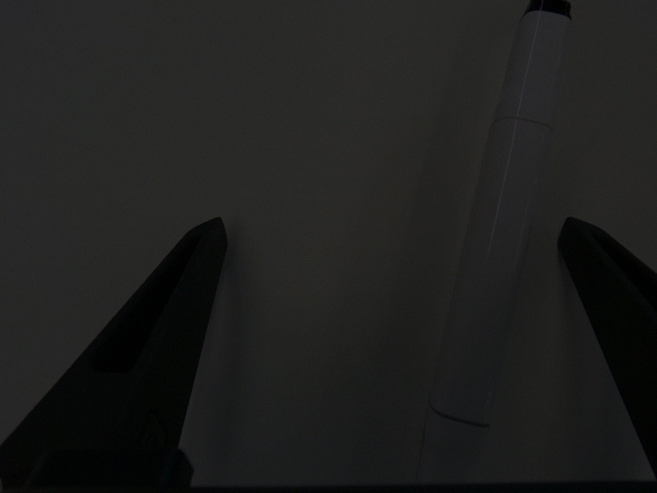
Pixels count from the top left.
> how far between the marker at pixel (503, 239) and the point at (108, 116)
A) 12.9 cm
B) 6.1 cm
A
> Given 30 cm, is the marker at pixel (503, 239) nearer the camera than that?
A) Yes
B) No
A
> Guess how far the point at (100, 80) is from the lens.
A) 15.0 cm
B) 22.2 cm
A
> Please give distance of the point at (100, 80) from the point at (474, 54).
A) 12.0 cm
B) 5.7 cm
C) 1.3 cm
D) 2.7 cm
A
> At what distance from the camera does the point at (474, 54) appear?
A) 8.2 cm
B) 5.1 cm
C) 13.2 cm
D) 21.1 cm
C
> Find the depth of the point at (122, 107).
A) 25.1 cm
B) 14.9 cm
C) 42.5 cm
B
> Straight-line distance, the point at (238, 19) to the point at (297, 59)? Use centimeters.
2.4 cm
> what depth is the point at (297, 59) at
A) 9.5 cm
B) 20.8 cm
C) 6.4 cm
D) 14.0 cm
D
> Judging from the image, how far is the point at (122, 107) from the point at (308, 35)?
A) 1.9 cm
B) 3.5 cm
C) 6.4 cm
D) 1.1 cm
C
